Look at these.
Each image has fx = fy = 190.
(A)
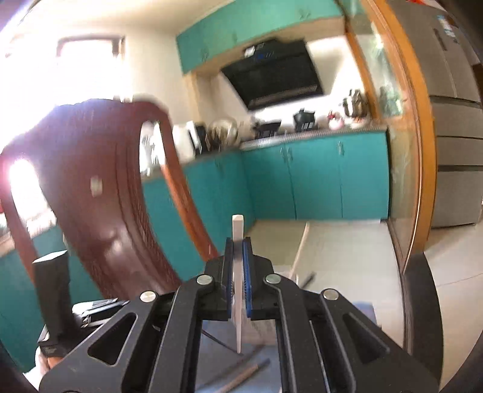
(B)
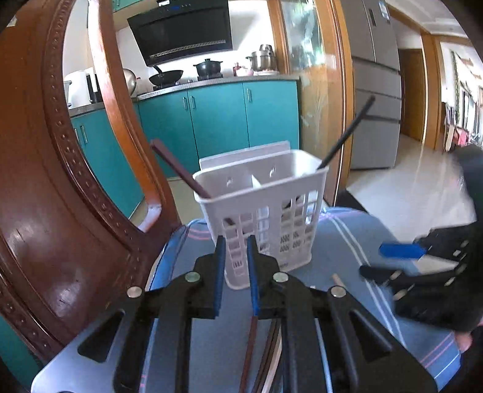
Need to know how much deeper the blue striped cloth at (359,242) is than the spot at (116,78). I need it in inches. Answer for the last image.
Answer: 3.2 in
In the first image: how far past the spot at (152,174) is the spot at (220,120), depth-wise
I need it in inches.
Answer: 30.2 in
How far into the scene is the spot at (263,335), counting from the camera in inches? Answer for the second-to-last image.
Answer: 12.0 in
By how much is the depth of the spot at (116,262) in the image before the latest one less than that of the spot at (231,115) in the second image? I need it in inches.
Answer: 41.3 in
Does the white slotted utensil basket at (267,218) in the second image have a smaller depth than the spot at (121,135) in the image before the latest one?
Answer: yep
